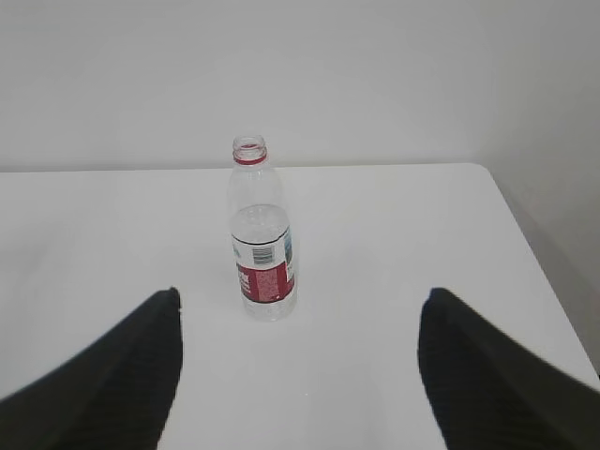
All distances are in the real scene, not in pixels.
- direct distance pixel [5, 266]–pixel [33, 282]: 5.9 cm
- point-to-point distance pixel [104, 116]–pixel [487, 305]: 62.9 cm
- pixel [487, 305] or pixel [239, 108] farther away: Pixel [239, 108]
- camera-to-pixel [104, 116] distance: 74.5 cm
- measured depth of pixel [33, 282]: 58.8 cm
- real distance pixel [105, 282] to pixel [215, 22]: 37.8 cm
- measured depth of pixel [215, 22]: 63.9 cm
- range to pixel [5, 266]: 61.2 cm
